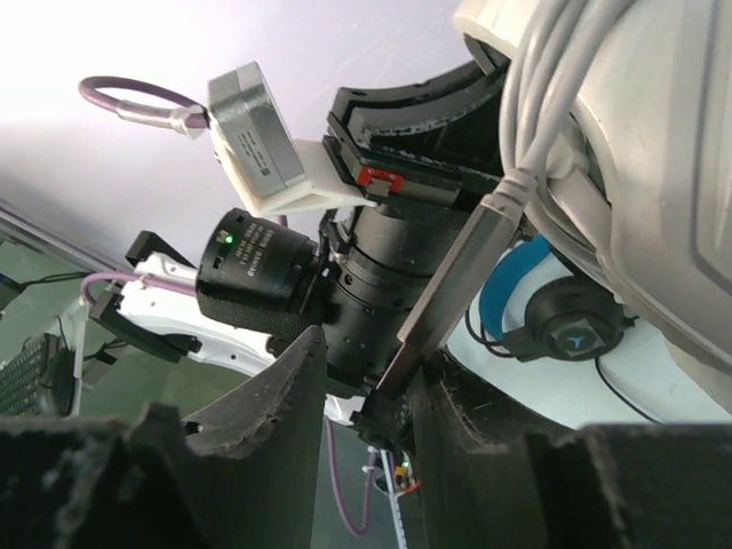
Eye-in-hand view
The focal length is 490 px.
Order the surface at (177, 233) and the surface at (52, 386) by distance to the camera: which is closest?
A. the surface at (52, 386) B. the surface at (177, 233)
A
Order the surface at (291, 286) and the surface at (68, 436) by distance to the camera: which is closest?
A. the surface at (291, 286) B. the surface at (68, 436)
B
Order the surface at (105, 383) and the surface at (310, 482) by distance to the camera: which is closest?
A. the surface at (105, 383) B. the surface at (310, 482)
B
Give the depth of the surface at (213, 501) relative to the camera.
A. 0.016 metres B. 0.028 metres C. 0.049 metres
C
Measure the straight-line distance from the surface at (52, 386) to the surface at (213, 501).
A. 1.278 metres B. 2.175 metres C. 0.751 metres
C
